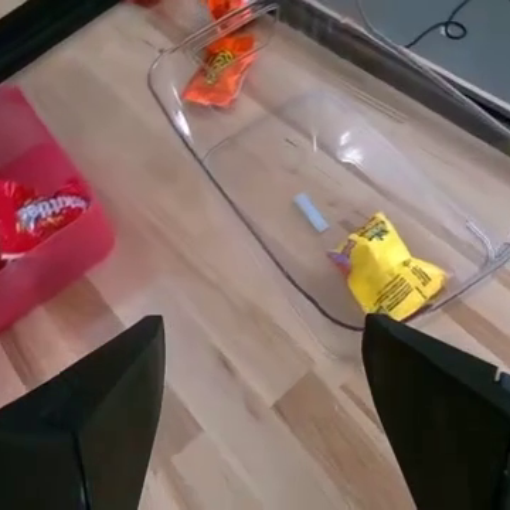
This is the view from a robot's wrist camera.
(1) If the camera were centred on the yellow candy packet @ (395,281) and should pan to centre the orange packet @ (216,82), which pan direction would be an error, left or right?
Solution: Right.
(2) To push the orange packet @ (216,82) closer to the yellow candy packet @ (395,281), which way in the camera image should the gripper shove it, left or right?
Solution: Right.
